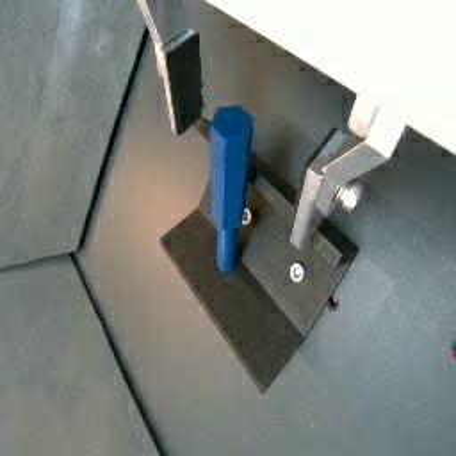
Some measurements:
grip width for the rod at pixel (228, 187)	0.021 m
